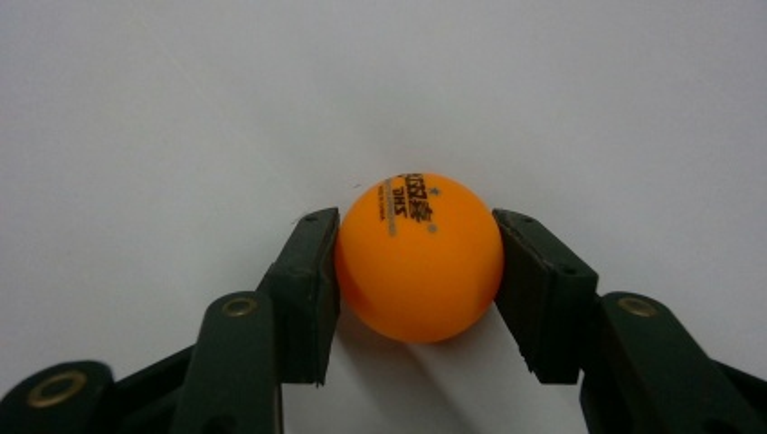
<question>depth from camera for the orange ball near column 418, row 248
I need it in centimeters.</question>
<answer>The camera is 6.4 centimeters from the orange ball near column 418, row 248.</answer>
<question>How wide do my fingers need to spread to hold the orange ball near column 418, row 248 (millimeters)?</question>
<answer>I'd say 32 millimeters.</answer>
